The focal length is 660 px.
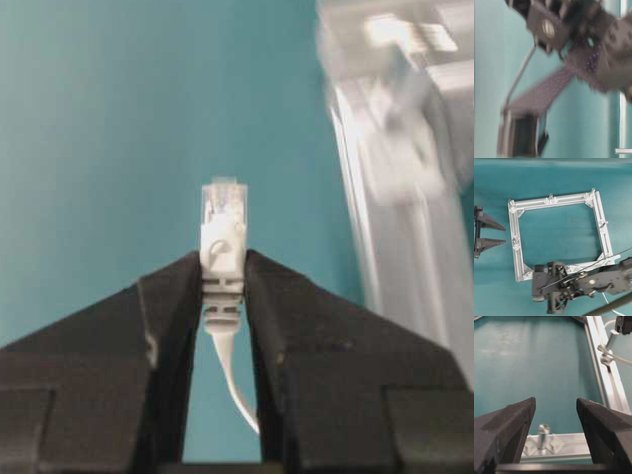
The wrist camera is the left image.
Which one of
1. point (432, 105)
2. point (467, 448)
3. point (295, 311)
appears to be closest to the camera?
point (467, 448)

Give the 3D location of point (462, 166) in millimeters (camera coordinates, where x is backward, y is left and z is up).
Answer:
(-210, -71, 22)

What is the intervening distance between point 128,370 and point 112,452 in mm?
13

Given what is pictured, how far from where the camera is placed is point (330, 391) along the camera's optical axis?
77mm

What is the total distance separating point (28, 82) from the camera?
239 mm

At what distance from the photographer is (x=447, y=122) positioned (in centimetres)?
20.7

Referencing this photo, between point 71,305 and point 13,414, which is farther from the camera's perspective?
point 71,305

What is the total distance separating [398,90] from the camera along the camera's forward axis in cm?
20.6

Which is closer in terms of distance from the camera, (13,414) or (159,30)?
(13,414)

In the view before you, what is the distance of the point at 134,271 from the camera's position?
23.0 centimetres

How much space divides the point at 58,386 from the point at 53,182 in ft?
0.558

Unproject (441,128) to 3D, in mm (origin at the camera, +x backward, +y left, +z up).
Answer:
(-206, -64, 34)

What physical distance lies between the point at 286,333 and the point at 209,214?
0.066 m

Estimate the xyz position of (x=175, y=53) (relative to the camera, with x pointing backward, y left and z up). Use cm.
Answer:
(-23.6, 2.2, 6.5)

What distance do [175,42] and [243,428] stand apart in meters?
0.137

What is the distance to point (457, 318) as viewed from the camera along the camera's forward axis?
0.207 meters

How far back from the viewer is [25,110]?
23.8 centimetres

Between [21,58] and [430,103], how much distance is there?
0.473 ft

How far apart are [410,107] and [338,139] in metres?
0.029

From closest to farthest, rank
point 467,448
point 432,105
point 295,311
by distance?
point 467,448
point 295,311
point 432,105

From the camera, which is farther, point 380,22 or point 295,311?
point 380,22

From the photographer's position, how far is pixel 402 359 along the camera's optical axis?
8.3cm

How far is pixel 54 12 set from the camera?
0.788ft
